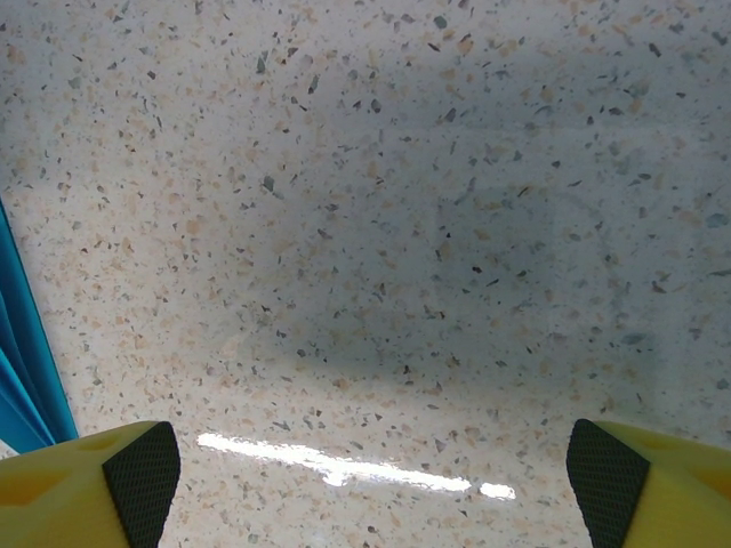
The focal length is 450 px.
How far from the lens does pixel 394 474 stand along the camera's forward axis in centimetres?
12.1

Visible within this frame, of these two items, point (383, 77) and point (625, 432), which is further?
point (383, 77)

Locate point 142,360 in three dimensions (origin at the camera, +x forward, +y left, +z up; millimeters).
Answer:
(138, 70, -25)

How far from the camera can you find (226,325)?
12.9cm

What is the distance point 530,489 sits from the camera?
0.112 m

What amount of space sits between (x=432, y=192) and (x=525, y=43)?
4.0 cm

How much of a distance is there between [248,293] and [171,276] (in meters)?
0.026

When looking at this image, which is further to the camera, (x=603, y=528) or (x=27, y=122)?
(x=27, y=122)

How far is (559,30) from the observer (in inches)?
3.97

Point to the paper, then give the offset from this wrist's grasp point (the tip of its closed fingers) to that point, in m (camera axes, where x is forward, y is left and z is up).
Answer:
(21,367), offset (0.054, 0.116, 0.005)

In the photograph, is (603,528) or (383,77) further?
(383,77)

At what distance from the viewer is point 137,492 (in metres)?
0.079

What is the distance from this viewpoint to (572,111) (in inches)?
4.00

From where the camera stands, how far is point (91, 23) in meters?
0.131

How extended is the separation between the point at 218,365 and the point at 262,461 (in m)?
0.031

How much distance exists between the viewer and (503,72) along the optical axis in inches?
4.12

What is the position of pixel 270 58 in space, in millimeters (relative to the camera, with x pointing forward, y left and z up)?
(119, 26, 59)

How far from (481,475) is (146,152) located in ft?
0.427
